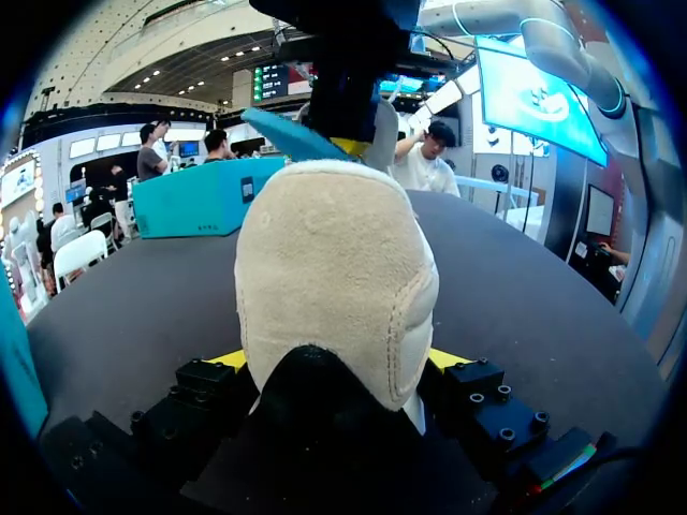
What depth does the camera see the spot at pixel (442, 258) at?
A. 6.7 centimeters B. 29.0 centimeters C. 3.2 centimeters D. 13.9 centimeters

B

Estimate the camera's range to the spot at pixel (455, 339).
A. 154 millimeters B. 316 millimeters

A

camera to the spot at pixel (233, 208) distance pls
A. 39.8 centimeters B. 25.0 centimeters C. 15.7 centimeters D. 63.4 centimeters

A

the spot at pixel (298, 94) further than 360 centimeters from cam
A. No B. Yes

B

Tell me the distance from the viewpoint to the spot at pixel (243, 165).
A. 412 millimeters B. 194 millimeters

A

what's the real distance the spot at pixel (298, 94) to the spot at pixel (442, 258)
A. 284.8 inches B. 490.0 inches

A

